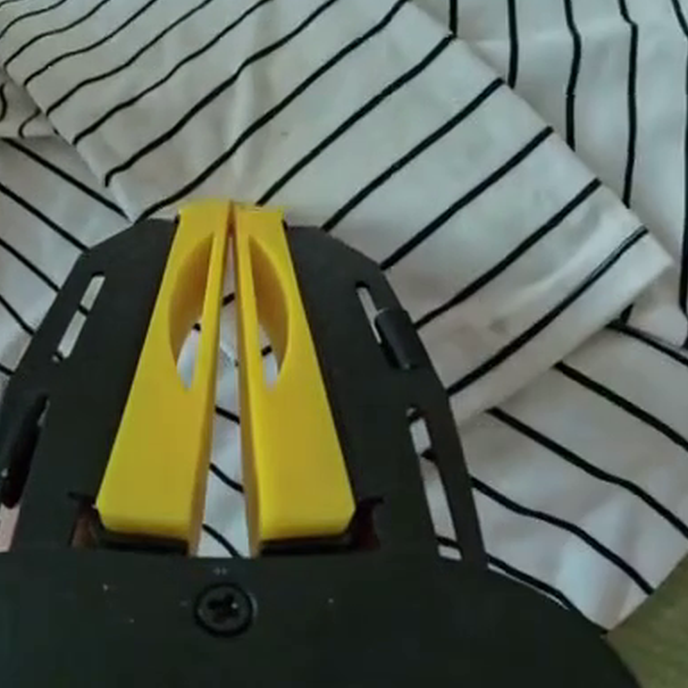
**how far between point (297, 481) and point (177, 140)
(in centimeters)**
20.0 centimeters.

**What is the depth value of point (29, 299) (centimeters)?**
23.7 centimeters.

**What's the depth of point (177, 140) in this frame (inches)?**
8.5 inches.

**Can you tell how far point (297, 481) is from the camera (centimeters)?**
7.0 centimeters.

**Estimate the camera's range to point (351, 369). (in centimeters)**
8.4 centimeters.

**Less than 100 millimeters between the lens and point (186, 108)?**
No.

